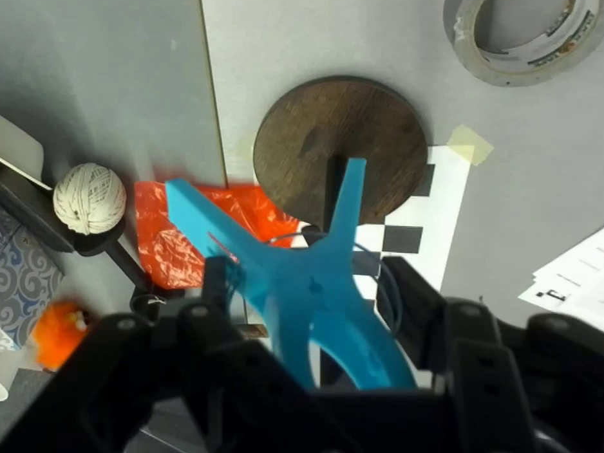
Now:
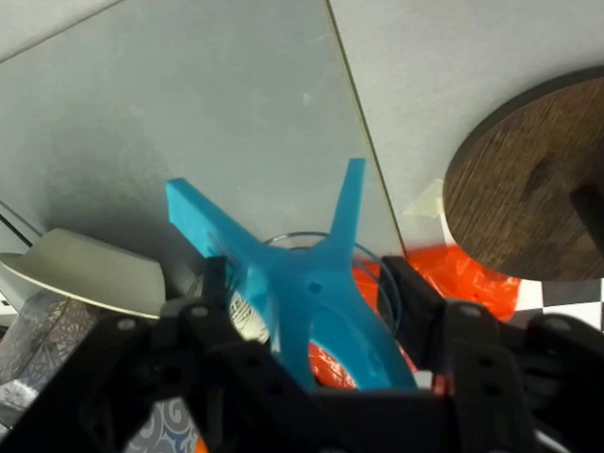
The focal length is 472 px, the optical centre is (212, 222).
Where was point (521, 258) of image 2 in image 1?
[296, 201]
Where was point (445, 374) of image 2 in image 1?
on the gripper
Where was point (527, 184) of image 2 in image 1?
[303, 146]
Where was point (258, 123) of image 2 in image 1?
[138, 54]
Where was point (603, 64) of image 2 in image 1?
[354, 75]
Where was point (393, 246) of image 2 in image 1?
[219, 178]
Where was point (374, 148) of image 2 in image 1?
[215, 97]
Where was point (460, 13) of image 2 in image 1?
[276, 14]
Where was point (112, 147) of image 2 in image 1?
[24, 42]
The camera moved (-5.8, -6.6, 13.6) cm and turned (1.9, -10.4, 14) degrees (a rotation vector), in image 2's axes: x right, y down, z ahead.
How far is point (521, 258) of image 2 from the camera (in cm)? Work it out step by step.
In image 1: (296, 201)
Lens distortion: small
With the camera's turn undone = (296, 201) rotated by (-1.9, 10.4, -14) degrees = (381, 184)
Shift in x = 381 − 521 = -140 px
Pixels from centre = 381 − 212 = 169 px
Depth = (focal length × move right − pixels from centre × move ahead) ÷ shift = (472 × (-5.8) − 169 × 13.6) ÷ (-140) = (-2737.6 − 2298.4) ÷ (-140) = -5036 ÷ (-140) = 36.0 cm
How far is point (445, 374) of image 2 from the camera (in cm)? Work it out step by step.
In image 1: it moves with the camera, so can't triangulate
Depth by eye ≈ 9.8 cm
